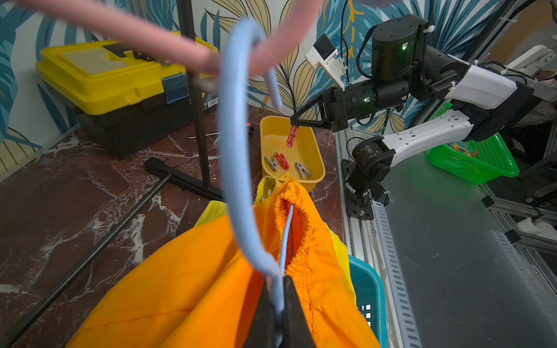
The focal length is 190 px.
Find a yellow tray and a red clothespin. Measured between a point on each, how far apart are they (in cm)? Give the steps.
Yellow tray: pixel (275, 126), depth ≈ 62.5 cm
Red clothespin: pixel (281, 158), depth ≈ 56.3 cm
Difference in the image plane ≈ 10.3 cm
Depth difference = 62.5 - 56.3 = 6.2 cm
Distance = sqrt(difference in the image plane^2 + depth difference^2) = sqrt(10.3^2 + 6.2^2) = 12.0 cm
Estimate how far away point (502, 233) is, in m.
0.580
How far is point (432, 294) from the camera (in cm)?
41.6
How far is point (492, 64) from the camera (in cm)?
40.1
